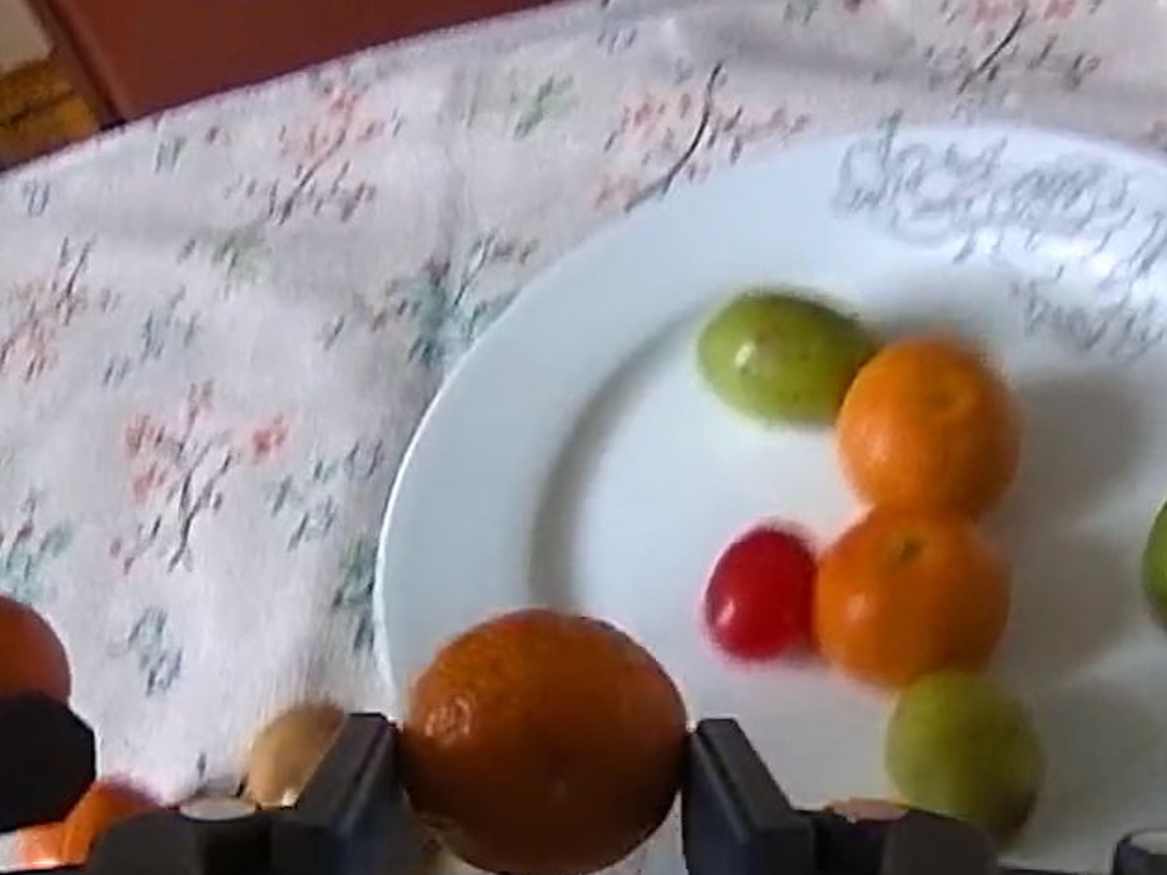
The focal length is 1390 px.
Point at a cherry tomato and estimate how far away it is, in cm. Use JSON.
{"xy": [759, 593], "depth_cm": 23.3}
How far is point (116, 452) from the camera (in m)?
0.35
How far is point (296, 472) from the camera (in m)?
0.31
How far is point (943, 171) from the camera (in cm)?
29.9
